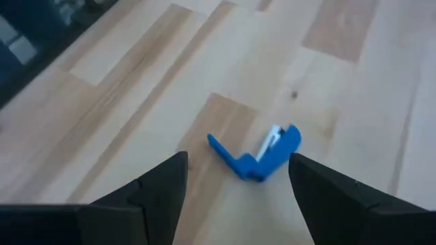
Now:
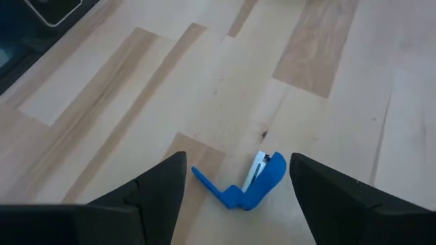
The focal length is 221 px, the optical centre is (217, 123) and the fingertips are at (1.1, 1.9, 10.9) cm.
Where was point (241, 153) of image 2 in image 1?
[271, 114]
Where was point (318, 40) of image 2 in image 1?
[346, 11]
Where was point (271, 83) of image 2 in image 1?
[300, 50]
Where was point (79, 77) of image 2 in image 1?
[120, 46]
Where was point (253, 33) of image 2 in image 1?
[281, 7]
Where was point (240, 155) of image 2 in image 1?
[268, 117]
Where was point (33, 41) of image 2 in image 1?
[81, 15]
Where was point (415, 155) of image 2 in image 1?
out of view
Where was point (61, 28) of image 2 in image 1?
[105, 5]
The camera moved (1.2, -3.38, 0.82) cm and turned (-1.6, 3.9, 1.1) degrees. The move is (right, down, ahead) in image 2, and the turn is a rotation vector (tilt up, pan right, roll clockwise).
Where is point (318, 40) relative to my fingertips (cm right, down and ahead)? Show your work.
Same point in image 1: (346, 11)
Lens distortion: small
Corrected for the turn = (346, 11) rotated by (1.6, -3.9, -1.1) degrees = (326, 5)
Shift in y = 5 - 40 = -35 px
Pixels from centre = 5 - 123 = -118 px
Depth = (focal length * move down - pixels from centre * move ahead) / shift = (221 * (-3.38) - (-118) * 0.82) / (-35) = (-746.98 - (-96.76)) / (-35) = -650.22 / (-35) = 18.6 cm
Right of the camera ~ 8.6 cm
Down from the camera ~ -7.1 cm
Offset = (right, down, depth) - fingertips = (8.6, -7.1, 18.6) - (1.1, 1.9, 10.9) = (7.5, -9.0, 7.7) cm
Between the fingers? no
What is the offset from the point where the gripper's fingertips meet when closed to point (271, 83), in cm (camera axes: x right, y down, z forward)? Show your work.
Same point in image 1: (300, 50)
Lens distortion: small
Corrected for the turn = (300, 50) rotated by (1.6, -3.9, -1.1) degrees = (283, 43)
Shift in y = 43 - 83 = -40 px
Pixels from centre = 43 - 123 = -80 px
Depth = (focal length * move down - pixels from centre * move ahead) / shift = (221 * (-3.38) - (-80) * 0.82) / (-40) = (-746.98 - (-65.6)) / (-40) = -681.38 / (-40) = 17.0 cm
Right of the camera = (x - centre x) * depth / focal length = (271 - 217) * 17.0 / 221 = 4.2 cm
Down from the camera = (y - centre y) * depth / focal length = (83 - 123) * 17.0 / 221 = -3.1 cm
Offset = (right, down, depth) - fingertips = (4.2, -3.1, 17.0) - (1.1, 1.9, 10.9) = (3.1, -5.0, 6.1) cm
Between the fingers? no
